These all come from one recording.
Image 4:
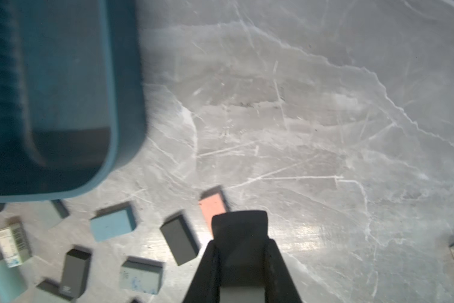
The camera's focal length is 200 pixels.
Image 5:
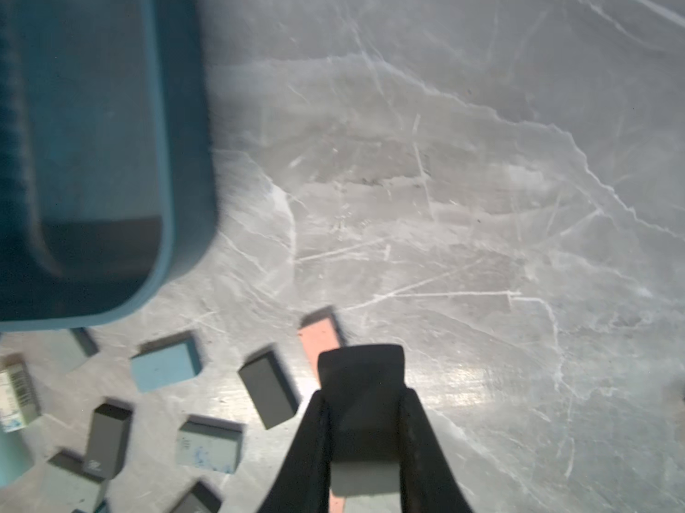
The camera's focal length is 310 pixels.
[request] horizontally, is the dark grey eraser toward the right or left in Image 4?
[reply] Left.
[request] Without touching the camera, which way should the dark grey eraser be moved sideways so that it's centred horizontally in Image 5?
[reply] Right.
